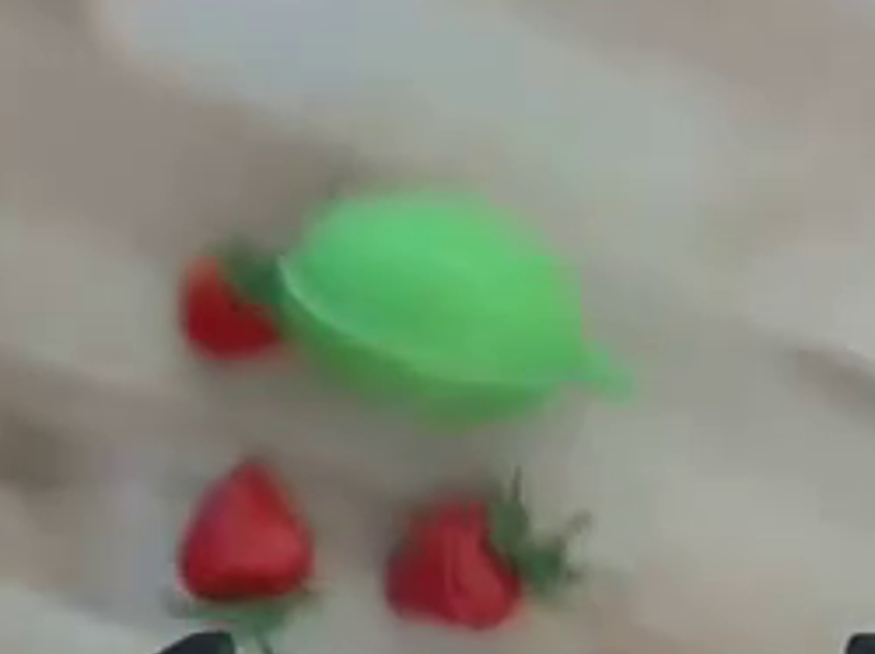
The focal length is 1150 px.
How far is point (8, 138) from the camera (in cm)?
27.1
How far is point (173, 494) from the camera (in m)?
0.288
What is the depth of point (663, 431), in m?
0.302
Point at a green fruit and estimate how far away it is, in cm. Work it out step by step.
Pixel: (428, 299)
Edges: (281, 307), (579, 307)
Size in the image = 579 - 281 = 298 px
Physical size ≈ 6.7 cm
Distance from the camera = focal length × physical size / size in the image = 1150 × 6.7 / 298 = 25.9 cm
